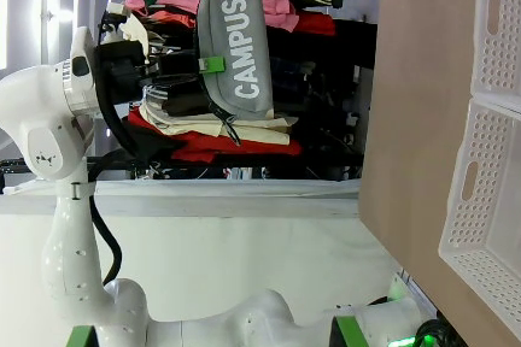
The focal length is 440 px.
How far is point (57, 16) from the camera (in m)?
3.884
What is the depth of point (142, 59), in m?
0.596
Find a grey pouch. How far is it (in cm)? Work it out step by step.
Location: (229, 13)
Edge pixels: (199, 54), (266, 47)
Span in the image = √((266 - 199)² + (54 - 47)²) = 67 px
Physical span ≈ 9.7 cm
Distance = focal length · physical span / span in the image = 440 · 9.7 / 67 = 63.7 cm
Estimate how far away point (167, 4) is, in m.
1.634
